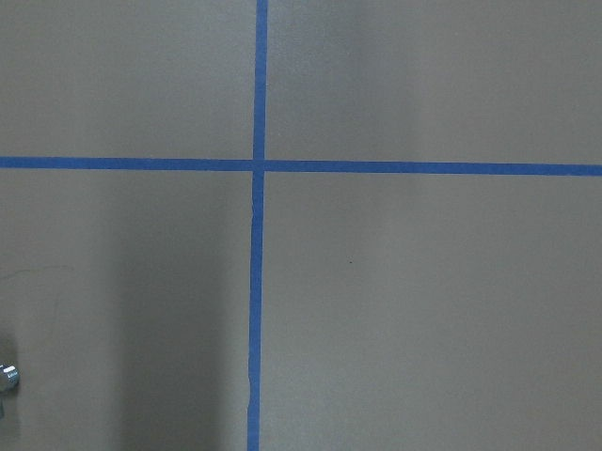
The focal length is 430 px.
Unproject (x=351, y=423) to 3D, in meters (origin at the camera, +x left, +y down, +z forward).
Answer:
(-0.043, 0.170, 0.369)

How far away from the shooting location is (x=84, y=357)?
367mm

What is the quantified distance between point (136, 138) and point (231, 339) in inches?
7.61

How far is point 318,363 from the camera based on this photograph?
14.63 inches

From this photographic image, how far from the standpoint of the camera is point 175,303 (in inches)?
14.63

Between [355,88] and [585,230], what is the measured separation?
0.790 ft

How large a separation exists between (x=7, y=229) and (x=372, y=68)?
34.9 cm

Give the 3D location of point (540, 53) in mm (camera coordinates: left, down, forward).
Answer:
(-217, -156, 393)

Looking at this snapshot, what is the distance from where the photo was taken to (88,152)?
377 mm

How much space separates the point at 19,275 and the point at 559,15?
533 millimetres

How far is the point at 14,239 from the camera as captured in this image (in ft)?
1.22

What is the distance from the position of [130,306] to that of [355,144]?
24.0 centimetres

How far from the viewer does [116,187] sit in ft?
1.24

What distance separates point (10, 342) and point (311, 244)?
0.27m

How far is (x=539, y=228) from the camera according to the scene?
384mm

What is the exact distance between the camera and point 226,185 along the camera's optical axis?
0.38 metres

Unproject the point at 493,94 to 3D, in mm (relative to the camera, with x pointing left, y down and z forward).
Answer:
(-173, -117, 390)

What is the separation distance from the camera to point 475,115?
38.8 centimetres
